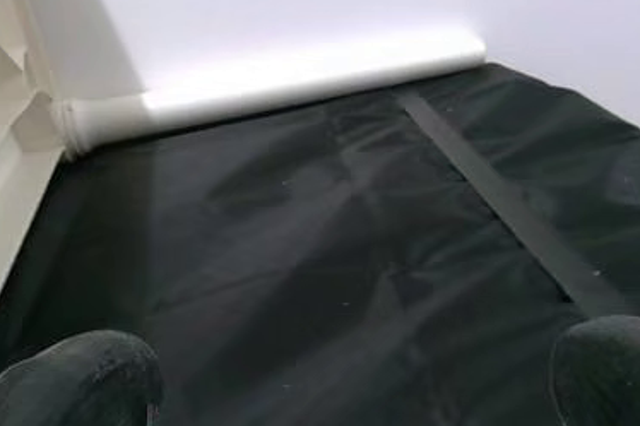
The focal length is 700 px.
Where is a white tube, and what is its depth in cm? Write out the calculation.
Location: (248, 84)
Opposite edges: (61, 126), (474, 35)
Apparent size = sqrt((474 - 61)^2 + (126 - 35)^2) = 423 px
Actual size: about 36.6 cm
Depth = focal length * actual size / apparent size = 700 * 36.6 / 423 = 60.6 cm
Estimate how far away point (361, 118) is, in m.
0.592
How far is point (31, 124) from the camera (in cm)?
55.5
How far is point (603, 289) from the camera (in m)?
0.324
